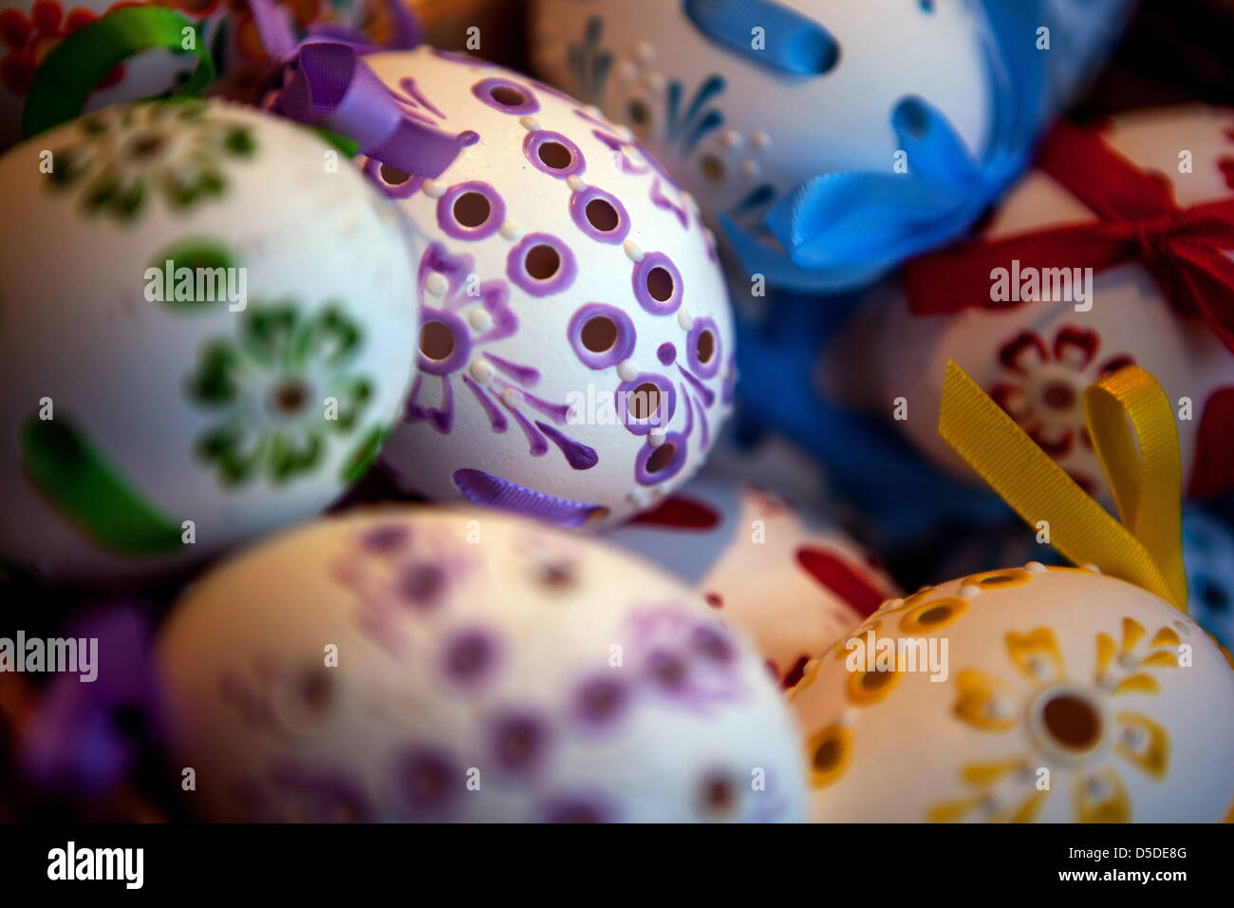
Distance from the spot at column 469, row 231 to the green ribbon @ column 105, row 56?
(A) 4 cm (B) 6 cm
A

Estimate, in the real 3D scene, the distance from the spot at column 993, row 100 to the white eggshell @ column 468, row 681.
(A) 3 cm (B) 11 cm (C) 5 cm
B

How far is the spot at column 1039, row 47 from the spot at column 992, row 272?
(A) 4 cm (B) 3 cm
B

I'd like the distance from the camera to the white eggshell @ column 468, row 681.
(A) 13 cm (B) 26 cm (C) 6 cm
A

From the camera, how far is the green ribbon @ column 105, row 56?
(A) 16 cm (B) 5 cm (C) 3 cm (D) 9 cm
A

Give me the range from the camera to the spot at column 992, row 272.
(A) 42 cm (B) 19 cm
B

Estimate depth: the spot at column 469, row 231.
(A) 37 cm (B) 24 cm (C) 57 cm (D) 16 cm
D

